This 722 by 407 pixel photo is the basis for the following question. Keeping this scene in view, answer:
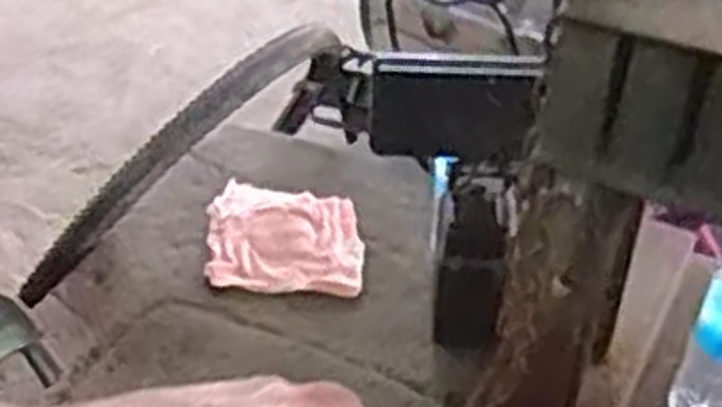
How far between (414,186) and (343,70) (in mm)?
303

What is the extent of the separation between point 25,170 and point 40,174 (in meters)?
0.035

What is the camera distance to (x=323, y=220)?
4.670 ft

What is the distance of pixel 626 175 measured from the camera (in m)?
0.852

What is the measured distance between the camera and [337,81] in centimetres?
172.4

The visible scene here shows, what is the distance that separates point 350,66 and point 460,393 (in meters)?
0.625

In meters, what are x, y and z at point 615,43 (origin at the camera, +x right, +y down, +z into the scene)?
(0.160, -0.101, 0.787)

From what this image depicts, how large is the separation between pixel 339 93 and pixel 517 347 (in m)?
0.768

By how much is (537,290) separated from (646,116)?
0.210 m

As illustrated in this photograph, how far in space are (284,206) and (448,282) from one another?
285 mm

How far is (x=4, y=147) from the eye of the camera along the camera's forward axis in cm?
285.1

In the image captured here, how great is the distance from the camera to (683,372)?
4.077 feet

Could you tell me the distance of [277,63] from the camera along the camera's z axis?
1.452 m

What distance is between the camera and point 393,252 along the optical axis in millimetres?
1397

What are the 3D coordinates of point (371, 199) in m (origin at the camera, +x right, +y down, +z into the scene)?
(0.012, -0.005, 1.447)

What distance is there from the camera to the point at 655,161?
83.5cm

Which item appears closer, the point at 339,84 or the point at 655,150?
the point at 655,150

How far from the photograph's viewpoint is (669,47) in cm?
77.6

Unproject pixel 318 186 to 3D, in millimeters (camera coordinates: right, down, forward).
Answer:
(-53, -21, 1478)
